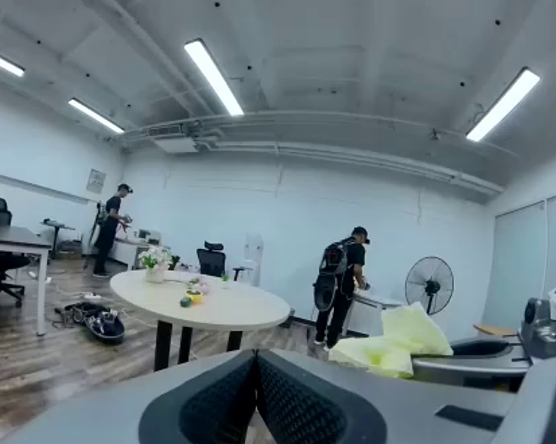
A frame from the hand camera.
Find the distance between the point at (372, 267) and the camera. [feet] 10.8
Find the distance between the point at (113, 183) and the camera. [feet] 15.2
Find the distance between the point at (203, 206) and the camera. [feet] 13.6
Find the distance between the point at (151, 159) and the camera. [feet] 15.7
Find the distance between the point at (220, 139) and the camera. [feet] 12.7
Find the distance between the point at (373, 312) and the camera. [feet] 9.9
